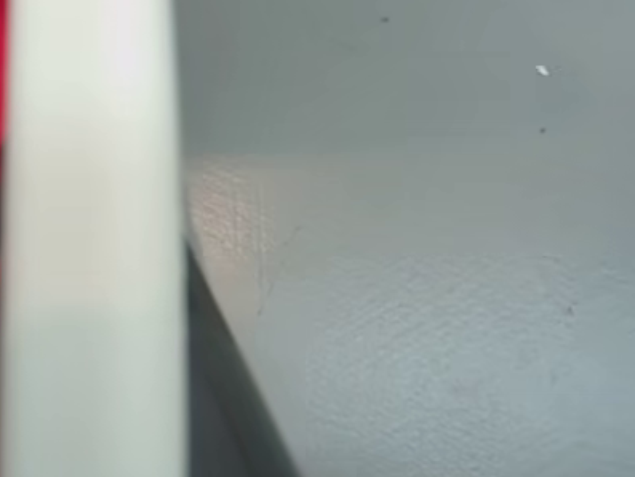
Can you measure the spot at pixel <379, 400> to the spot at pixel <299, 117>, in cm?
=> 7.7 cm
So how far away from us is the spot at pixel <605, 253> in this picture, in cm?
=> 22.4 cm
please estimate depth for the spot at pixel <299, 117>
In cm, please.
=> 22.3 cm
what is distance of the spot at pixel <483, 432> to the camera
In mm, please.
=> 213 mm
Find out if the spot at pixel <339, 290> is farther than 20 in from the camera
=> nope
